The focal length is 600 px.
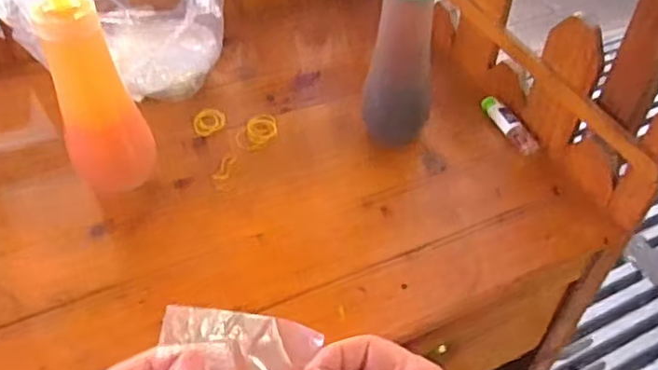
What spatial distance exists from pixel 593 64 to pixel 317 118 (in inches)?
10.75

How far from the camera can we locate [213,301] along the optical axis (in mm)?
476

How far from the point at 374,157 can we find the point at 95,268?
0.877 ft

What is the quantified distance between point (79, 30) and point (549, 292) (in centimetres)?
44.9

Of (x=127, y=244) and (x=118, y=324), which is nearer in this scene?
(x=118, y=324)

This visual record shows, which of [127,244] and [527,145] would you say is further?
[527,145]

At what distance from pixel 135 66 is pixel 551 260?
0.432 m

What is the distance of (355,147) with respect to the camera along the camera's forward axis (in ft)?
1.972

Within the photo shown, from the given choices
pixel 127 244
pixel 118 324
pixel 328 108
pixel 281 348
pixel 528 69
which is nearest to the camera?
pixel 281 348

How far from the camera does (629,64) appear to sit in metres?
0.472

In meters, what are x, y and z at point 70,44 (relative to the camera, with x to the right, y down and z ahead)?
(-0.188, -0.103, 0.449)

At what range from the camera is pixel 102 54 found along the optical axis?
469 mm

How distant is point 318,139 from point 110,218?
208 mm

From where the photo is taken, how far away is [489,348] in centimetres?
59.9

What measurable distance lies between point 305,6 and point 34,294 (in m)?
0.472

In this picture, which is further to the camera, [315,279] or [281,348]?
[315,279]

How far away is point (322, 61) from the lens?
692mm

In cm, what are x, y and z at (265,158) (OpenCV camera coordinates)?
(-6.1, -2.5, 58.5)

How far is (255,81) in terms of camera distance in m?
0.660

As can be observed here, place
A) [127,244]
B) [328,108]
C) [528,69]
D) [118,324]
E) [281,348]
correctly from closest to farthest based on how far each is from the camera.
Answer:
[281,348], [118,324], [127,244], [528,69], [328,108]

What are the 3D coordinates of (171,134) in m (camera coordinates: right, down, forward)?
(-0.153, -0.049, 0.595)

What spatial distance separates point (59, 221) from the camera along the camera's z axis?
0.531 m

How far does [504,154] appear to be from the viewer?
587mm
